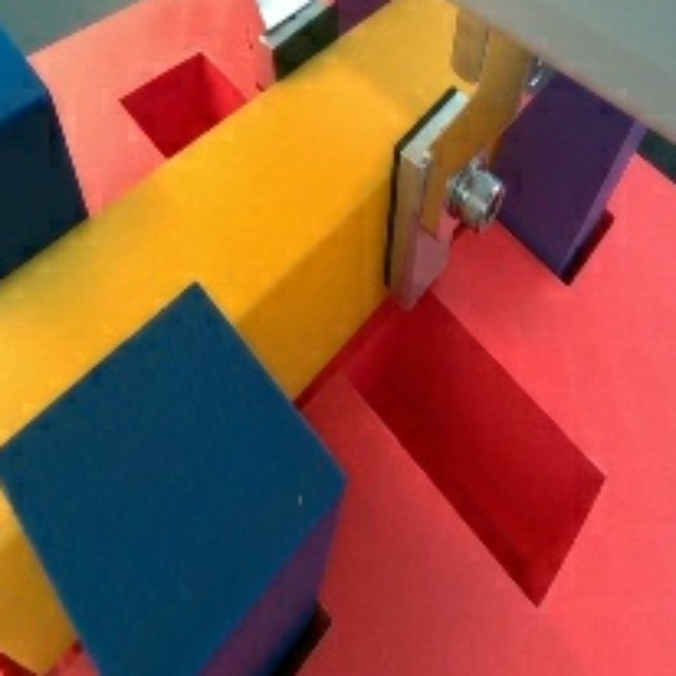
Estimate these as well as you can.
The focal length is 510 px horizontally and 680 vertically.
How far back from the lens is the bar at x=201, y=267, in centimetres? 9.7 centimetres
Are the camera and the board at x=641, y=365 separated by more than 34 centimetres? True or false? false
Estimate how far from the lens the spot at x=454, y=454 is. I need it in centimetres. 17.6 centimetres
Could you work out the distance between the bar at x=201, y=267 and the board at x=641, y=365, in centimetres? 12.4 centimetres
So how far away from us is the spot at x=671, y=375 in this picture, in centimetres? 14.6 centimetres
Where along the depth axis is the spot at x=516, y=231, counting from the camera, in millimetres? 160 millimetres
